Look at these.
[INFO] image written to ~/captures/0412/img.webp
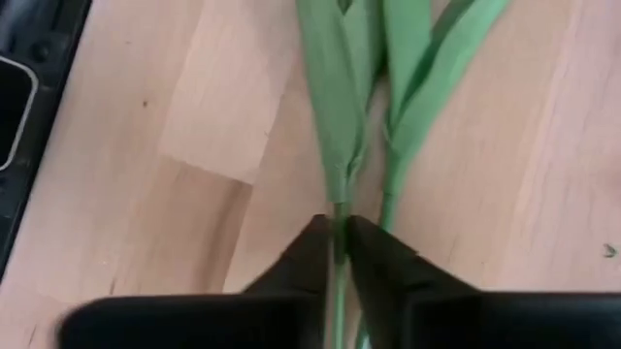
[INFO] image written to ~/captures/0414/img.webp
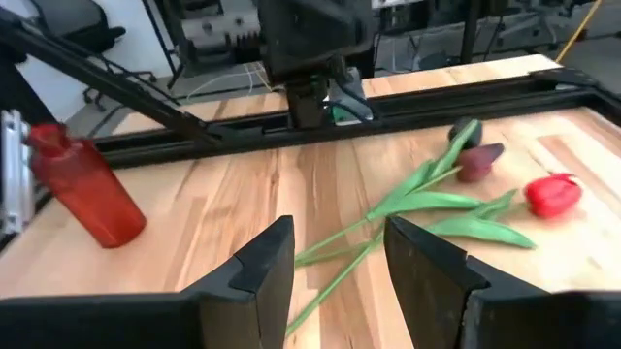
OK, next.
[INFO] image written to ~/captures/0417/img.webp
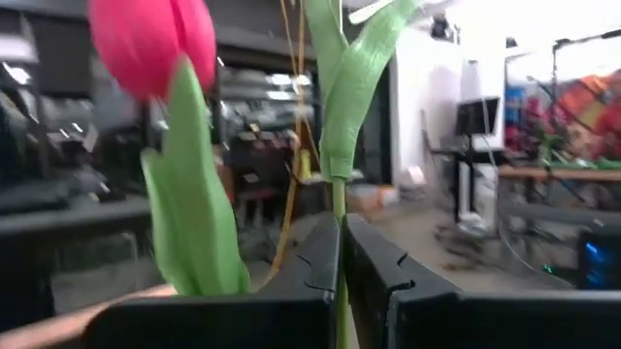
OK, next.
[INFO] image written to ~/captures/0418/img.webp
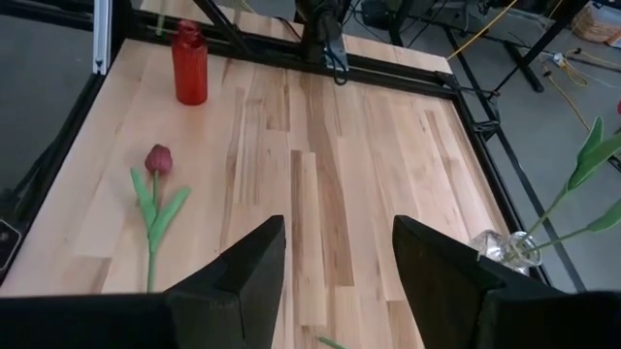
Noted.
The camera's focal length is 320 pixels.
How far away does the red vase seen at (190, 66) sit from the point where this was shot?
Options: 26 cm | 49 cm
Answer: 49 cm
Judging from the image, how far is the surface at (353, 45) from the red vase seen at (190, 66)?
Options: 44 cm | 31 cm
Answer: 44 cm
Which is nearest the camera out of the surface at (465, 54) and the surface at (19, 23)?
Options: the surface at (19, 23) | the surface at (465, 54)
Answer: the surface at (19, 23)
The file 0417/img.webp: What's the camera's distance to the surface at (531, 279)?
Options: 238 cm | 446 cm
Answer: 238 cm
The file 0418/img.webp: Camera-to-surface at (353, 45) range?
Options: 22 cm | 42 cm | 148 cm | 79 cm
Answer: 79 cm
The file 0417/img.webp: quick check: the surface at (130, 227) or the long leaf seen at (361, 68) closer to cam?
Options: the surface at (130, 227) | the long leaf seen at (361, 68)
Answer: the long leaf seen at (361, 68)
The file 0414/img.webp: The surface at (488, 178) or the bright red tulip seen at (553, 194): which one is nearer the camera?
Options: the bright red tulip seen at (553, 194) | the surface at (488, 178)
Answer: the bright red tulip seen at (553, 194)
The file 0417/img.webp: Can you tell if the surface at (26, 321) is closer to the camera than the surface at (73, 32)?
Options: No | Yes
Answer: Yes
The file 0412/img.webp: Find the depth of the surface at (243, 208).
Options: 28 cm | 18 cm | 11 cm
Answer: 11 cm
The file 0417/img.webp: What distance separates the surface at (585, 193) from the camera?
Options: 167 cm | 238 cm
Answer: 238 cm
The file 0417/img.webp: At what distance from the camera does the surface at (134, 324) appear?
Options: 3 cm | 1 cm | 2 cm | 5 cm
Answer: 3 cm
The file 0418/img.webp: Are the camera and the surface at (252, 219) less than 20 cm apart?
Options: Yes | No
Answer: No
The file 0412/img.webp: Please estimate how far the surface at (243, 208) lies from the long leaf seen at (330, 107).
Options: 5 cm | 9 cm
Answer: 5 cm
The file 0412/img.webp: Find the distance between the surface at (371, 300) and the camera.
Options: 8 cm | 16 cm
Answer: 8 cm
